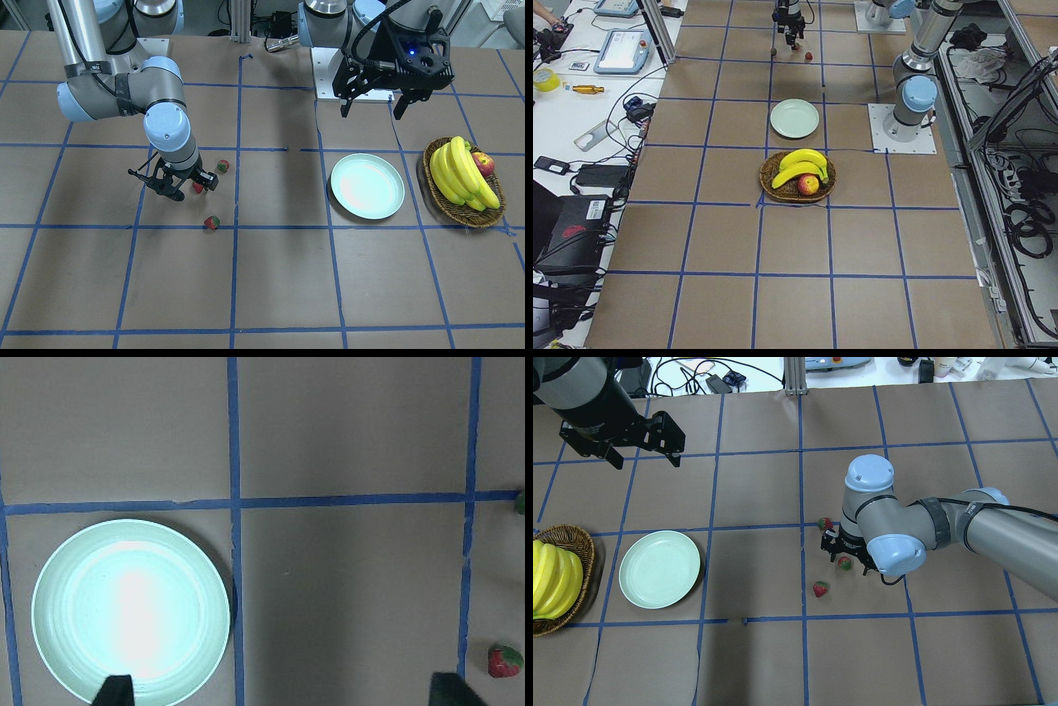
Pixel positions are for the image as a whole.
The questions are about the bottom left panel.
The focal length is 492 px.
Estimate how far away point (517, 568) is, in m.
0.51
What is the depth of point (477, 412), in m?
0.48
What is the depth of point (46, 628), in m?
0.50
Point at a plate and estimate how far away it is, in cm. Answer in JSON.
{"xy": [132, 614], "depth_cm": 50.4}
